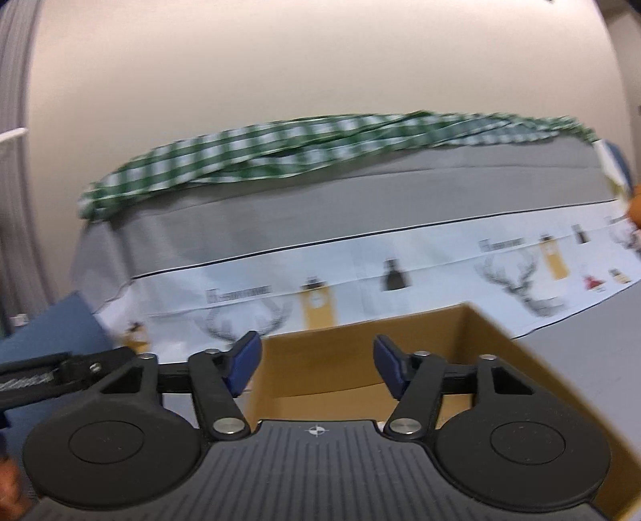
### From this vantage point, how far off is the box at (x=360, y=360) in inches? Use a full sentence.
From the lens, the box at (x=360, y=360) is about 15.2 inches away.

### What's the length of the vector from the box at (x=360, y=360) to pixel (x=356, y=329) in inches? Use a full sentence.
Taking depth into account, the box at (x=360, y=360) and pixel (x=356, y=329) are 2.0 inches apart.

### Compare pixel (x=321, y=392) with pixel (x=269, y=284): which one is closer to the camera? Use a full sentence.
Of the two, pixel (x=321, y=392) and pixel (x=269, y=284), the one nearest the camera is pixel (x=321, y=392).

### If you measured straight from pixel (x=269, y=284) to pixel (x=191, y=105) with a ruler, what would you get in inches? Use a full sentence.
The segment joining pixel (x=269, y=284) and pixel (x=191, y=105) has a length of 21.2 inches.

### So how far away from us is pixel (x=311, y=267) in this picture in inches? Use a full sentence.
From where the picture was taken, pixel (x=311, y=267) is about 24.4 inches away.

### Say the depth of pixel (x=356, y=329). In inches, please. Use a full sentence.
From where the picture was taken, pixel (x=356, y=329) is about 14.5 inches away.

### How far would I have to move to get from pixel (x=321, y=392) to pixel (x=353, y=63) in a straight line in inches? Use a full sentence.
Between pixel (x=321, y=392) and pixel (x=353, y=63), the distance is 31.8 inches.

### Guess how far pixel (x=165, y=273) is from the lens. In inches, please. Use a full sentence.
From the lens, pixel (x=165, y=273) is about 22.9 inches away.

